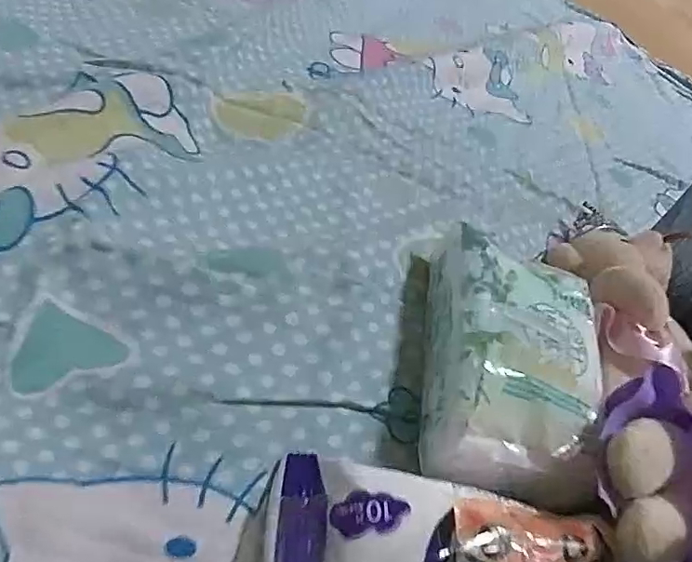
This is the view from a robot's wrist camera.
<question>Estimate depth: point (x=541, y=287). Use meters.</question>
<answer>Roughly 0.17 meters.</answer>
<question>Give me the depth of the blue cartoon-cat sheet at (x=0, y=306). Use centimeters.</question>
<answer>Roughly 12 centimeters.</answer>
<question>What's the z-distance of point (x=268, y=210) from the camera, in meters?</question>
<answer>Roughly 0.18 meters.</answer>
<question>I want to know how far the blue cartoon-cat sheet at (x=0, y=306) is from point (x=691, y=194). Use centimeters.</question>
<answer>Roughly 27 centimeters.</answer>
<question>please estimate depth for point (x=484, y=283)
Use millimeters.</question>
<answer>Roughly 156 millimeters.</answer>
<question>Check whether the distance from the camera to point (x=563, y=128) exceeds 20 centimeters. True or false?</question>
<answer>True.</answer>
